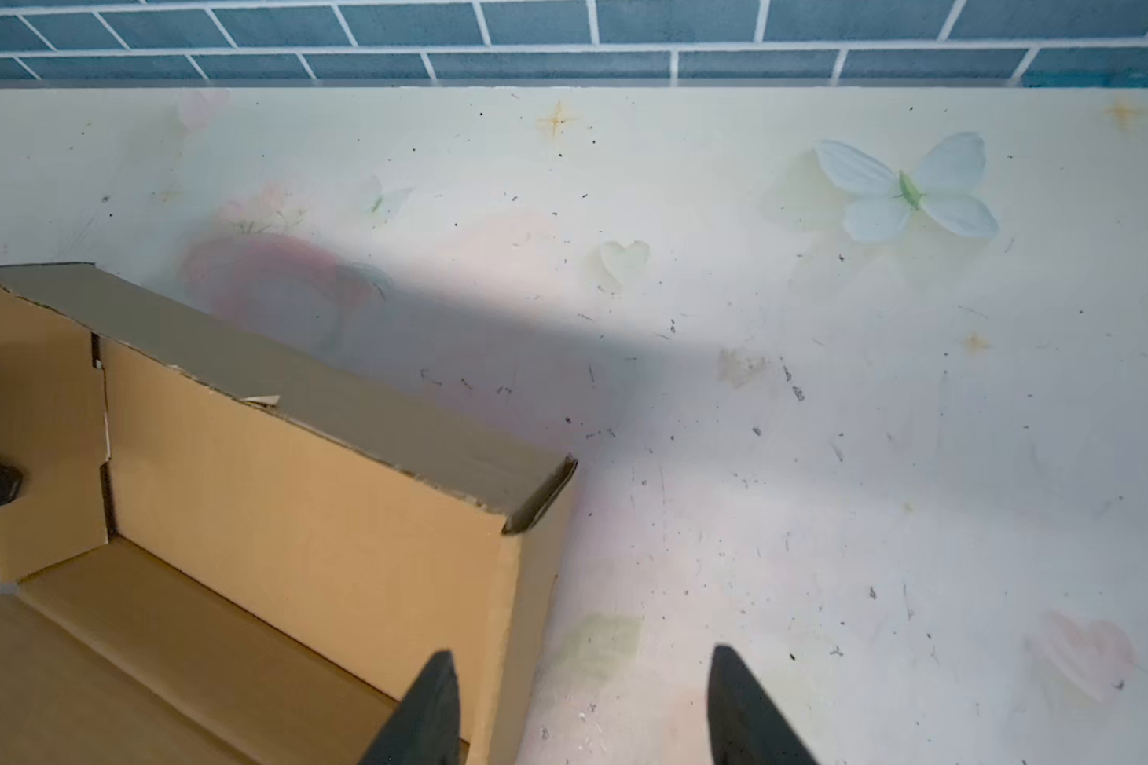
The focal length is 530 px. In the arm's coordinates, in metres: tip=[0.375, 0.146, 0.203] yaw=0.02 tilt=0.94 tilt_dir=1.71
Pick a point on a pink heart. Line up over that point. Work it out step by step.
Pink heart: at (1092, 653)
Spot straight below the gripper: (633, 662)
Offset right in the image ≈ 0.207 m
Offset up in the image ≈ 0.001 m
Image right, in the arm's axes = (cos(yaw), sin(yaw)) = (cos(0.02), sin(0.02)) = (1.000, 0.020)
Image up, in the arm's axes = (-sin(yaw), cos(yaw)) = (-0.020, 1.000)
Move = offset right × image right + offset up × image up = 0.207 × (1.000, 0.020) + 0.001 × (-0.020, 1.000) = (0.207, 0.005) m
New position = tip + move = (0.375, 0.146) + (0.207, 0.005) = (0.582, 0.151) m
Distance to move = √(0.207² + 0.005²) = 0.207 m
Lined up before moving (within 0.02 m)? 0.207 ≥ 0.02, so no
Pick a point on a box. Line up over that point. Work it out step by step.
Box: at (259, 532)
Spot straight below the gripper: (633, 662)
Offset right in the image ≈ -0.196 m
Offset up in the image ≈ 0.060 m
Image right, in the arm's axes = (cos(yaw), sin(yaw)) = (cos(0.02), sin(0.02)) = (1.000, 0.020)
Image up, in the arm's axes = (-sin(yaw), cos(yaw)) = (-0.020, 1.000)
Move = offset right × image right + offset up × image up = -0.196 × (1.000, 0.020) + 0.060 × (-0.020, 1.000) = (-0.197, 0.056) m
New position = tip + move = (0.375, 0.146) + (-0.197, 0.056) = (0.178, 0.202) m
Distance to move = √((-0.197)² + 0.056²) = 0.205 m
Lined up before moving (within 0.02 m)? 0.205 ≥ 0.02, so no
